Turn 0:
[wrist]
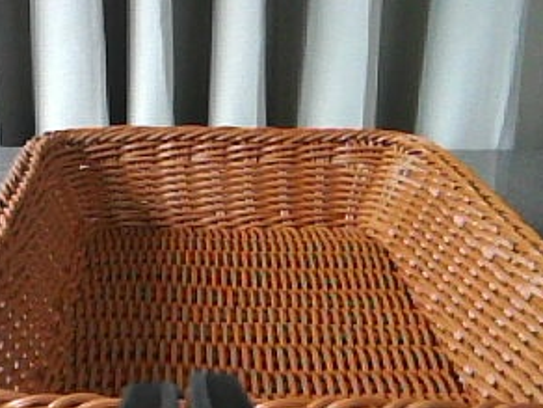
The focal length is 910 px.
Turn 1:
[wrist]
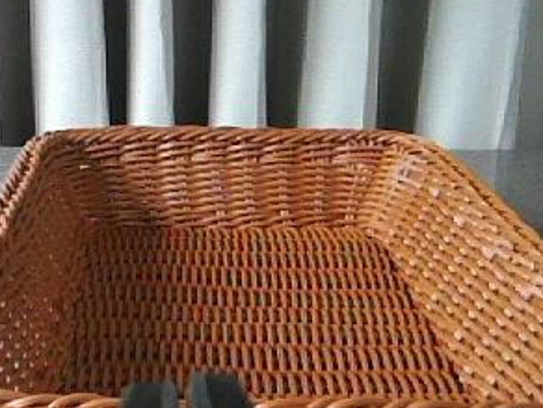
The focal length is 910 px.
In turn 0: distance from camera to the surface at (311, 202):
0.569 m
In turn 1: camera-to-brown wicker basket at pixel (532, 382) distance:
0.359 m
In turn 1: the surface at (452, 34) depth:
0.767 m
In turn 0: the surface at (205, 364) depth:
0.406 m
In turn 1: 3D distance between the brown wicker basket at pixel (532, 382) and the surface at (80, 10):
0.493 m
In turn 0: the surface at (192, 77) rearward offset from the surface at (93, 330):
0.343 m
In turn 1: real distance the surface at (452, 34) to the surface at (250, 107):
0.176 m
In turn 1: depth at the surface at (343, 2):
0.745 m
